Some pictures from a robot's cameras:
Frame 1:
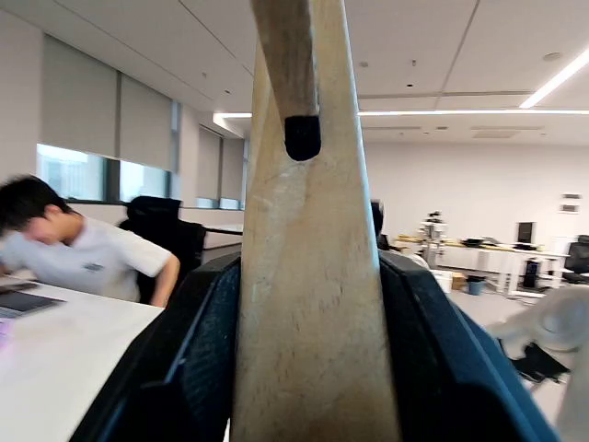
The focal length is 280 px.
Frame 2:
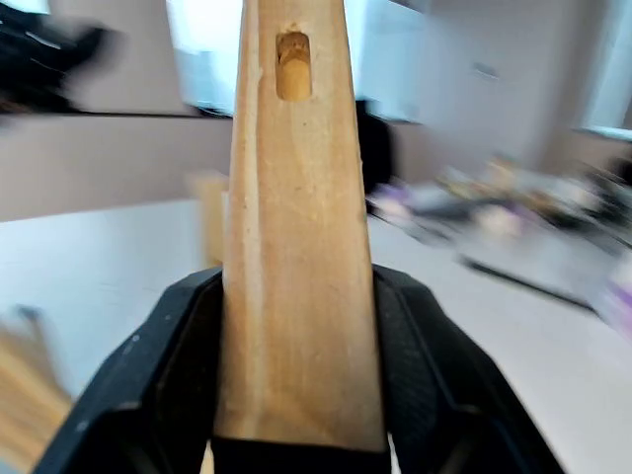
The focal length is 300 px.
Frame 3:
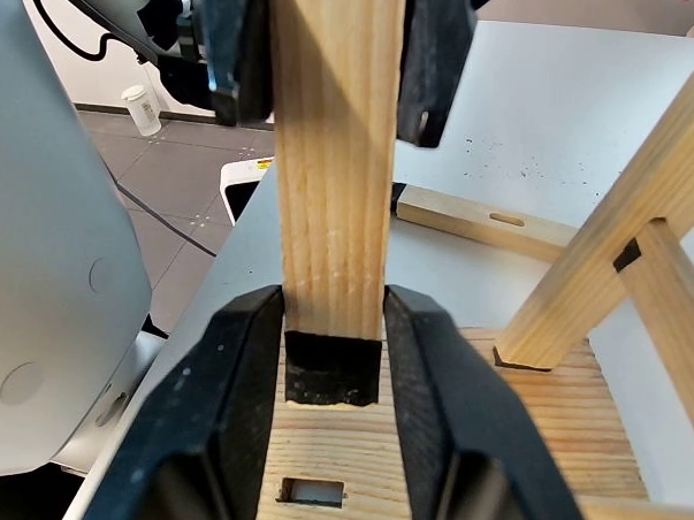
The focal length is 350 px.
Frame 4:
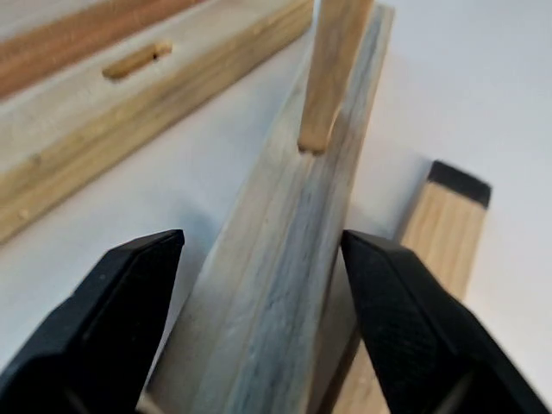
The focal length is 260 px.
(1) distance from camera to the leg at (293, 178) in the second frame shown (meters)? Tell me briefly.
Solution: Roughly 0.086 metres from the viewpoint.
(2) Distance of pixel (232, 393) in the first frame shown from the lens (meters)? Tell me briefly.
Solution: 0.067 metres from the camera.
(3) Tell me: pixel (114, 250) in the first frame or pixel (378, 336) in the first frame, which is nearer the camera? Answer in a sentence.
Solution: Pixel (378, 336) in the first frame is nearer the lens.
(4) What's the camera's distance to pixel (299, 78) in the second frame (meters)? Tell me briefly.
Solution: Depth: 0.096 metres.
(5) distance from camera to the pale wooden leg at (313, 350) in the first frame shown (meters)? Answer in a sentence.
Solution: I'd estimate 0.068 metres.
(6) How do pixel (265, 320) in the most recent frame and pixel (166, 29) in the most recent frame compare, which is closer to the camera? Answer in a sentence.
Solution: Pixel (265, 320) in the most recent frame is closest.
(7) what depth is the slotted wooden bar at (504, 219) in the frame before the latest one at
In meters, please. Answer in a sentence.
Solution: The depth is 0.321 metres.
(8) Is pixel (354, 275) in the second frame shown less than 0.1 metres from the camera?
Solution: yes
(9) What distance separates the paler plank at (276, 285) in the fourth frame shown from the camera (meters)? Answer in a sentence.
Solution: The paler plank at (276, 285) in the fourth frame shown sits about 0.083 metres away.
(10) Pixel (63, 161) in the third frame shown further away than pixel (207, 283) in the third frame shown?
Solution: no
